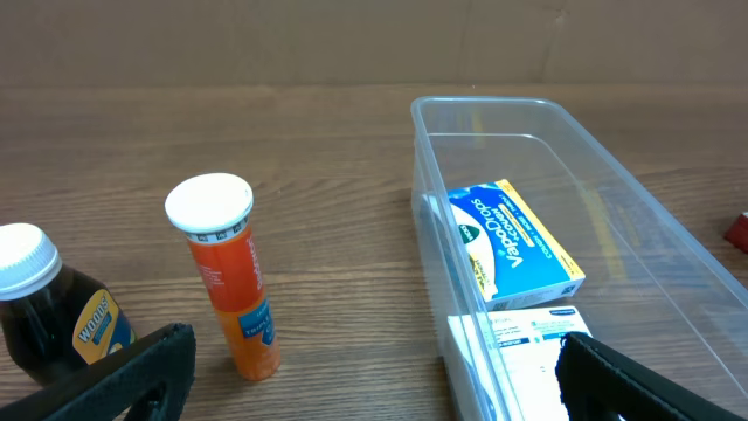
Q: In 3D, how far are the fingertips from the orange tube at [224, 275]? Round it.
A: 10 cm.
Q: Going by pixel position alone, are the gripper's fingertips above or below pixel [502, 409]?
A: Above.
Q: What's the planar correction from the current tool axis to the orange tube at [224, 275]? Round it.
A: Left: 7 cm, down: 3 cm.
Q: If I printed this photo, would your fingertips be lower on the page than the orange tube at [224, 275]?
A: Yes.
